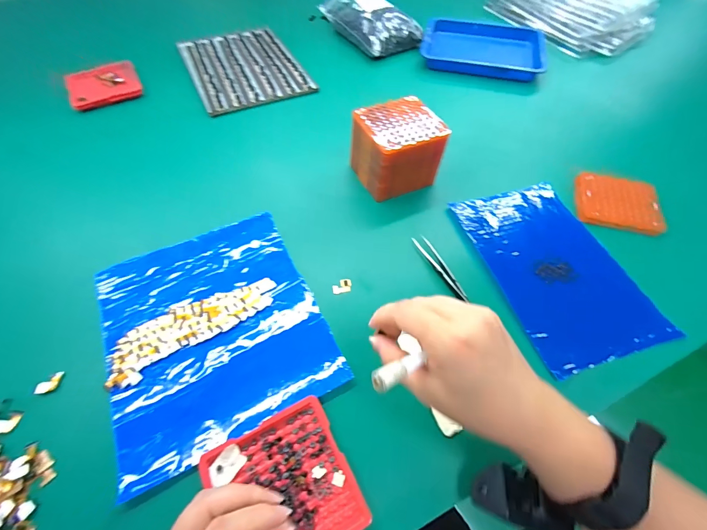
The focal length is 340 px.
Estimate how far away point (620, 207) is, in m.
0.42
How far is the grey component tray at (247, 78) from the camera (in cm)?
59.9
